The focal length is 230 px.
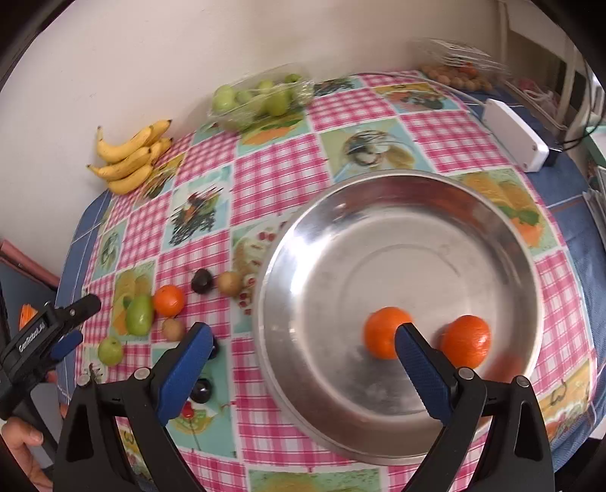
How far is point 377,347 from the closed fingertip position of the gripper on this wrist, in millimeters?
54

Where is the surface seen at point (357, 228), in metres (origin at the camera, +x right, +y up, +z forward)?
(0.051, 0.029, 0.210)

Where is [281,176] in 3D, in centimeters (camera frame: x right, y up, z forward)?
(-2.5, 10.2, 27.1)

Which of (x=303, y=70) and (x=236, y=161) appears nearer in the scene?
(x=236, y=161)

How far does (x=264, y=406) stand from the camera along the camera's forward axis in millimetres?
168

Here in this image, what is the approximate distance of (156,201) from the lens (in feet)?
1.116

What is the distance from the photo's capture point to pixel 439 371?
2.64 inches

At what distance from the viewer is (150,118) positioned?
14.66 inches

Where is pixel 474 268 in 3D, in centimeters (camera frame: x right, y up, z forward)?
(15.0, -0.8, 16.2)

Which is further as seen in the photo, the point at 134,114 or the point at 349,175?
the point at 134,114

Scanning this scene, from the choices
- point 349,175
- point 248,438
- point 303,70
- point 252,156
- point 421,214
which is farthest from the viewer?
point 303,70

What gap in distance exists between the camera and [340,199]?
0.656ft

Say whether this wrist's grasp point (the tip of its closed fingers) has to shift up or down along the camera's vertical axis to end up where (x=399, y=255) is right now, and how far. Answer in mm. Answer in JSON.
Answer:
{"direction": "up", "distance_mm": 41}

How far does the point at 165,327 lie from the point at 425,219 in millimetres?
276

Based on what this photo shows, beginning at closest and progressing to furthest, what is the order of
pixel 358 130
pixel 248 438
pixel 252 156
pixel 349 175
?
pixel 248 438 < pixel 349 175 < pixel 358 130 < pixel 252 156

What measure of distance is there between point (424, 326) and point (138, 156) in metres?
0.536

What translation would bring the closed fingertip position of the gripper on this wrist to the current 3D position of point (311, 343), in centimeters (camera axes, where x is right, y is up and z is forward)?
(0.7, -3.1, 5.1)

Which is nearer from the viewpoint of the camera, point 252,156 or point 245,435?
point 245,435

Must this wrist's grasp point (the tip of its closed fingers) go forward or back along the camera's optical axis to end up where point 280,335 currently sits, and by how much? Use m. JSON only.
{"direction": "forward", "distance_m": 0.044}

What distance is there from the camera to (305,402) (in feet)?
0.472

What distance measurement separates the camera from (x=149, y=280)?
0.885 feet

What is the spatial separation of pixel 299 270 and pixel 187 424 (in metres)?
0.199

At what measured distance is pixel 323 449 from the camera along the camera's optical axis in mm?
139

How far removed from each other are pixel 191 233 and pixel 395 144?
0.927ft

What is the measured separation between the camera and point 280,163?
0.282m

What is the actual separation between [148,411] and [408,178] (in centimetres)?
23.0

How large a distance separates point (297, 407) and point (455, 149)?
0.318m
